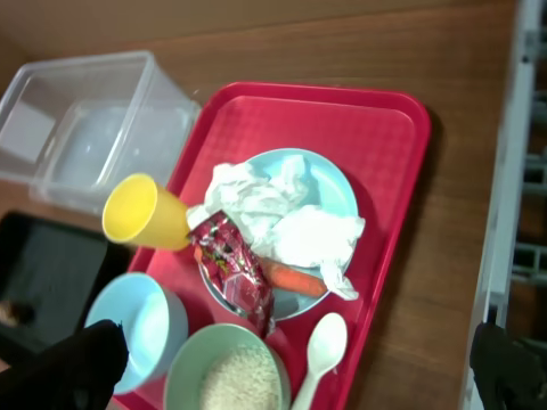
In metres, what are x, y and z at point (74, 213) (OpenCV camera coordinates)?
(-0.303, 0.013, 0.583)

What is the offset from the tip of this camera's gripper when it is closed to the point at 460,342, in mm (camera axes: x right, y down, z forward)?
(146, 77, 194)

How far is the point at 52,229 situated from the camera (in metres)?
0.591

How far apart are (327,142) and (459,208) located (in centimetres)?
15.7

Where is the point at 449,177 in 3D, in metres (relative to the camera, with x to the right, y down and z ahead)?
(0.167, -0.026, 0.339)

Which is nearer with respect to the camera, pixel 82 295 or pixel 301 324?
pixel 301 324

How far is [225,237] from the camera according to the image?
0.362 metres

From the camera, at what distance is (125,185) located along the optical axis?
41.8cm

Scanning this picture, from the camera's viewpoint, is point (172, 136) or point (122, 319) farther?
point (172, 136)

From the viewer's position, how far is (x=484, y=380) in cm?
8.5

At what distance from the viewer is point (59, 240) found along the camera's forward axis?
573 millimetres

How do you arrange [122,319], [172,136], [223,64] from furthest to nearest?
1. [223,64]
2. [172,136]
3. [122,319]

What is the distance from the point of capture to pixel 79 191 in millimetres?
433

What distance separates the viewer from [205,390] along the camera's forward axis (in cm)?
36.2

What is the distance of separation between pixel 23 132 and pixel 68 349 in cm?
66.5

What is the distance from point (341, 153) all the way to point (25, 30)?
74.1cm

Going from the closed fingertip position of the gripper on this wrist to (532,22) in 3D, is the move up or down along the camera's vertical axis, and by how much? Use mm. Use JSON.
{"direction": "up", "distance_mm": 165}

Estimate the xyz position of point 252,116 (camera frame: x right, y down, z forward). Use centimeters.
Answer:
(-2.6, -11.4, 47.9)

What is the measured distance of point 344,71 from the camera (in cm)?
44.1

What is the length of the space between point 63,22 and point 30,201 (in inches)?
13.08

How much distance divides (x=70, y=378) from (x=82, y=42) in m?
0.828

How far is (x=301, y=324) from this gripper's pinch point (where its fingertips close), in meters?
0.271

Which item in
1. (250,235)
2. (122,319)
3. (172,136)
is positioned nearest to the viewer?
(250,235)

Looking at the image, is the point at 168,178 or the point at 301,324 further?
the point at 168,178

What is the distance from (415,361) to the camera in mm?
300

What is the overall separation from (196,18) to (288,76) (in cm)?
20.3

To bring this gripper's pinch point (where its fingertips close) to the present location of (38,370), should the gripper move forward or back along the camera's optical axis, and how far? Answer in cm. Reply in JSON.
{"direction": "back", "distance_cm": 2.6}
